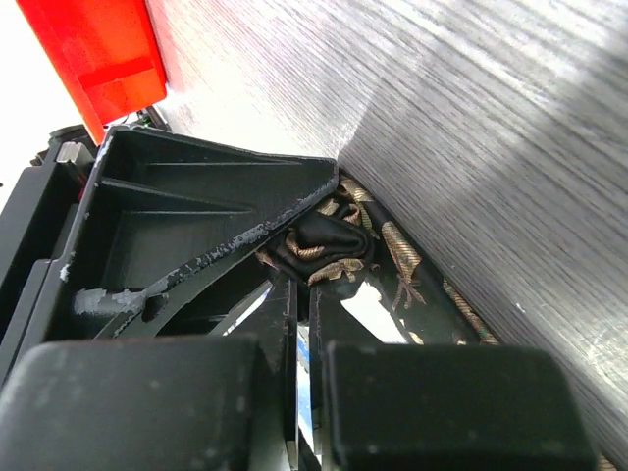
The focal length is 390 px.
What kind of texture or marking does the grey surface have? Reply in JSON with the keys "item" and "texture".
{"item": "grey surface", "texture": "fine streaky grain"}

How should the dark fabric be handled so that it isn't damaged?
Pinch a fold and lift gently

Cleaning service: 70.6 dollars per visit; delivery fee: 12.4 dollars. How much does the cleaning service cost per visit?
70.6 dollars

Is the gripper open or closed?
Closed, or nearly so

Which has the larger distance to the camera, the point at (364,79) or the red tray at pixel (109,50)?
the red tray at pixel (109,50)

